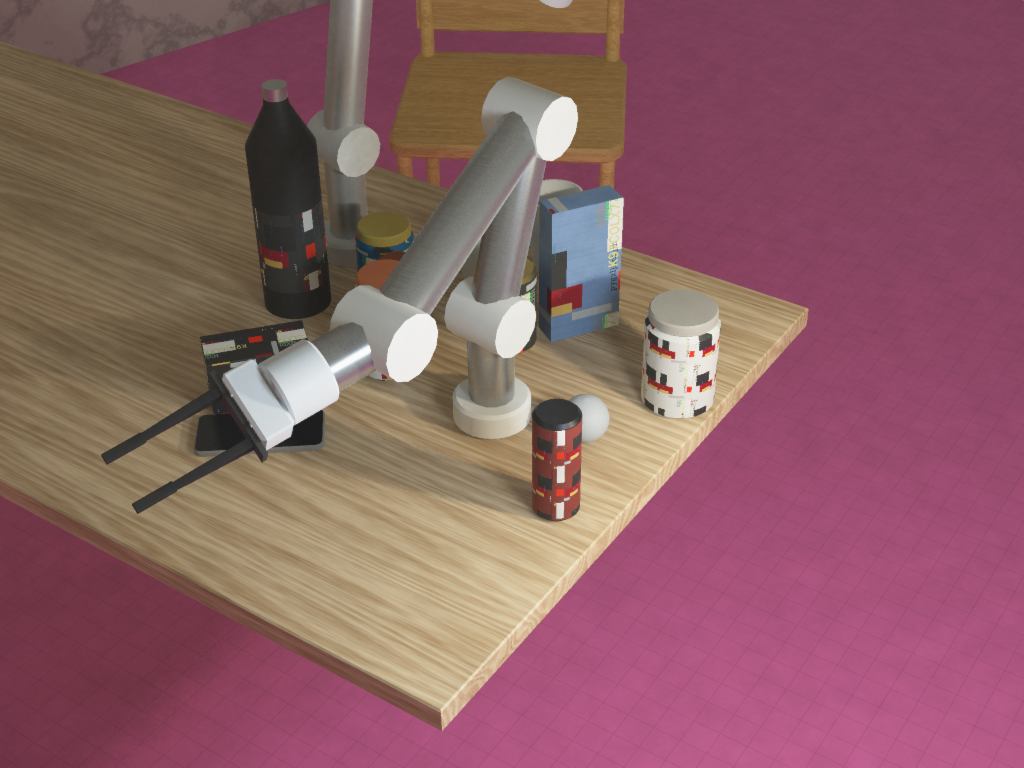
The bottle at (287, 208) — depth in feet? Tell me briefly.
I'd estimate 6.1 feet.
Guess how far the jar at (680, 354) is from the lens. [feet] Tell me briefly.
I'd say 5.6 feet.
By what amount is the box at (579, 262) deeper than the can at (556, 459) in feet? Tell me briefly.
0.9 feet more distance.
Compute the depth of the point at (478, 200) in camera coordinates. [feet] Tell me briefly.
It's roughly 4.9 feet from the lens.
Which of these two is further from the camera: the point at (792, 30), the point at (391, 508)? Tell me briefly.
I'd go with the point at (792, 30).
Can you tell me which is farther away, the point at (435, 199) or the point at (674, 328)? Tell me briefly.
The point at (435, 199) is deeper.
